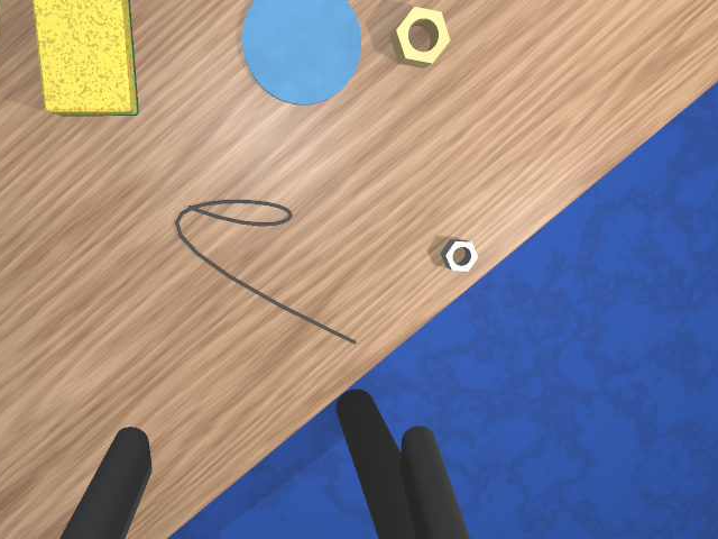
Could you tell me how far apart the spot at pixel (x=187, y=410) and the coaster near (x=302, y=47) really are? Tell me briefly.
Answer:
Somewhere around 0.322 m.
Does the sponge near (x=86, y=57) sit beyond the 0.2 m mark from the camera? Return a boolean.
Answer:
true
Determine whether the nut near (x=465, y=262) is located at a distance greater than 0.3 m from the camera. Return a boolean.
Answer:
true
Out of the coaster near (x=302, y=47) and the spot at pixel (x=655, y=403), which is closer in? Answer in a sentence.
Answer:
The coaster near (x=302, y=47) is the nearer one.
